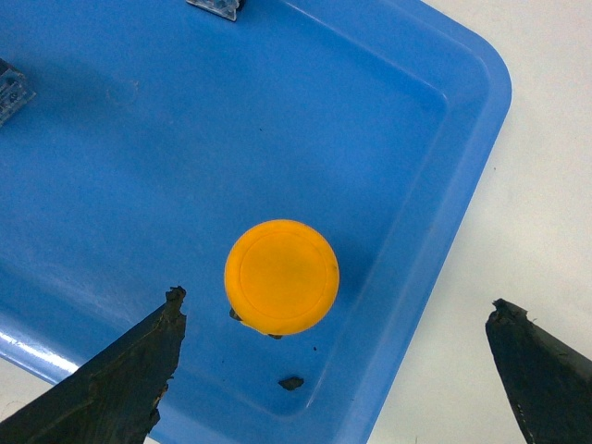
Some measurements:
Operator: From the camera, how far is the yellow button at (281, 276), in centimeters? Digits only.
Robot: 12.0
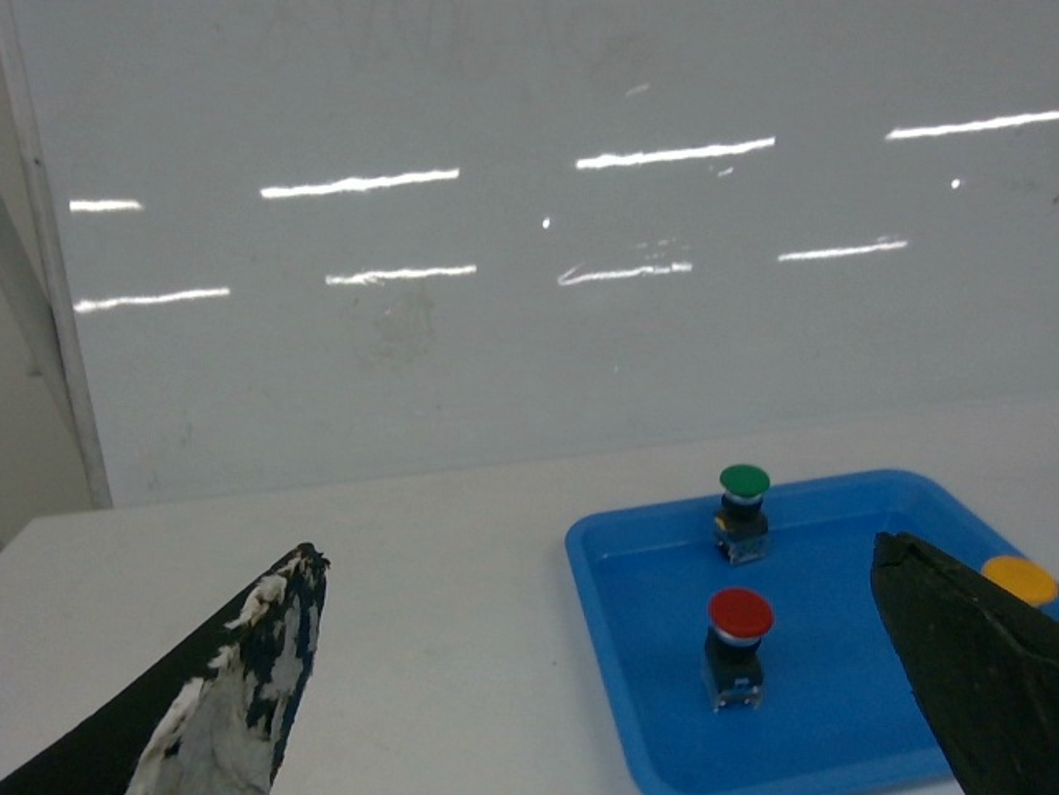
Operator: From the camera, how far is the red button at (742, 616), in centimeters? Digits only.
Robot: 39.3
